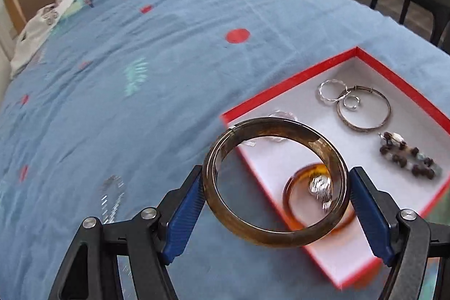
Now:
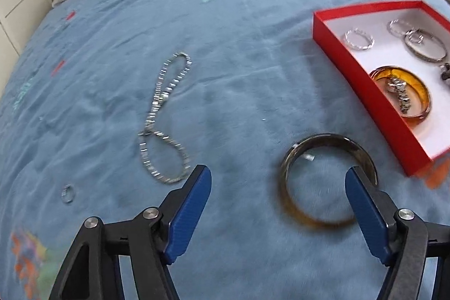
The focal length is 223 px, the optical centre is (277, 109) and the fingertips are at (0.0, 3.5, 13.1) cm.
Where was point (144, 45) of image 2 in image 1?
[82, 162]
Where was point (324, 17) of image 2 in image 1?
[234, 116]
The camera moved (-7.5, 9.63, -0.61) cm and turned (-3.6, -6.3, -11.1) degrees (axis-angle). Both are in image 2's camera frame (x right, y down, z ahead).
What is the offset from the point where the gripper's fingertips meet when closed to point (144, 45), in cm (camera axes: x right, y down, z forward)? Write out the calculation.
Match in image 1: (82, 162)
Lens distortion: too large to triangulate
Estimated depth ≈ 26.4 cm
Right of the camera ≈ -18.7 cm
Down from the camera ≈ -9.0 cm
Offset = (right, down, depth) - fingertips = (-18.7, -9.0, 26.4) - (0.0, 3.5, 13.1) = (-18.7, -12.5, 13.3) cm
If I closed now, would that point be between the fingertips? no
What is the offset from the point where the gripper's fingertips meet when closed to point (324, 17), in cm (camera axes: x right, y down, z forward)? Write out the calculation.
Match in image 1: (234, 116)
Lens distortion: too large to triangulate
Estimated depth ≈ 25.0 cm
Right of the camera ≈ 5.7 cm
Down from the camera ≈ -11.2 cm
Offset = (right, down, depth) - fingertips = (5.7, -11.2, 25.0) - (0.0, 3.5, 13.1) = (5.7, -14.7, 11.9) cm
If I closed now, would that point be between the fingertips? no
